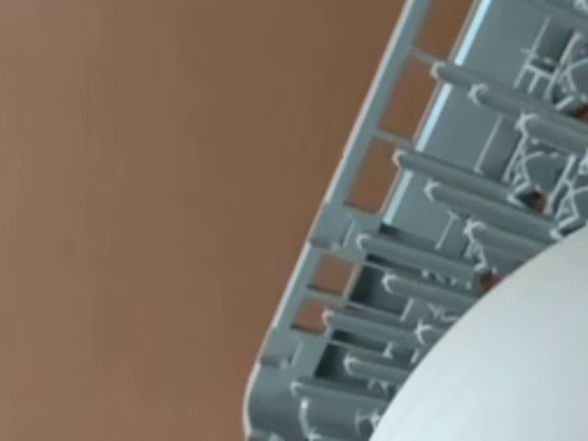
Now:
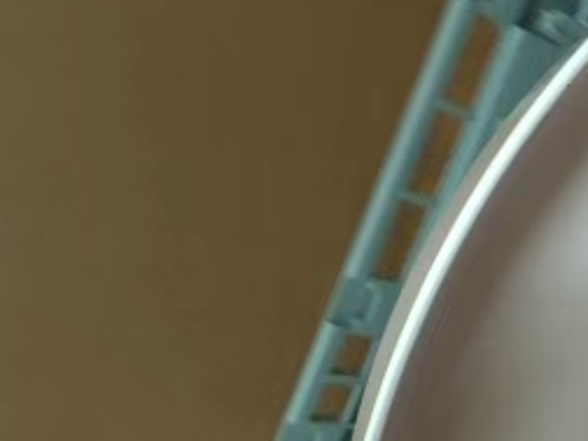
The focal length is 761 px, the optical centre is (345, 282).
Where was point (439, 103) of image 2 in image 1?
[413, 53]
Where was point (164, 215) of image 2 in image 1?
[193, 142]
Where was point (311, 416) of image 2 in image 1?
[294, 326]
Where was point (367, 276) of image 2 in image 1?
[345, 206]
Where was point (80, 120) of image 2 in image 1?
[125, 57]
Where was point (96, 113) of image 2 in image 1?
[139, 52]
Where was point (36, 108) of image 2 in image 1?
[90, 45]
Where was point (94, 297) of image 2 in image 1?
[130, 203]
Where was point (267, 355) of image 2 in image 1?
[282, 277]
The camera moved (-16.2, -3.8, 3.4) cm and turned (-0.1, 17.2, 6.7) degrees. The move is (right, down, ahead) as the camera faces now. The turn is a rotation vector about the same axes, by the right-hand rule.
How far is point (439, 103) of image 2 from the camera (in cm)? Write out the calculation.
Match in image 1: (413, 53)
Lens distortion: small
Corrected for the turn = (413, 53) rotated by (0.1, -17.2, -6.7) degrees = (154, 53)
Disparity in x = 154 - 439 = -285 px
Pixels from centre = 154 - 345 = -191 px
Depth = (focal length × move right - pixels from centre × move ahead) / disparity = (761 × (-16.2) - (-191) × 3.4) / (-285) = (-12328.2 - (-649.4)) / (-285) = -11678.8 / (-285) = 41.0 cm
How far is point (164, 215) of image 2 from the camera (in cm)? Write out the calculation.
Match in image 1: (193, 142)
Lens distortion: small
Corrected for the turn = (193, 142) rotated by (0.1, -17.2, -6.7) degrees = (-86, 159)
Disparity in x = -86 - 164 = -250 px
Pixels from centre = -86 - 345 = -431 px
Depth = (focal length × move right - pixels from centre × move ahead) / disparity = (761 × (-16.2) - (-431) × 3.4) / (-250) = (-12328.2 - (-1465.4)) / (-250) = -10862.8 / (-250) = 43.5 cm
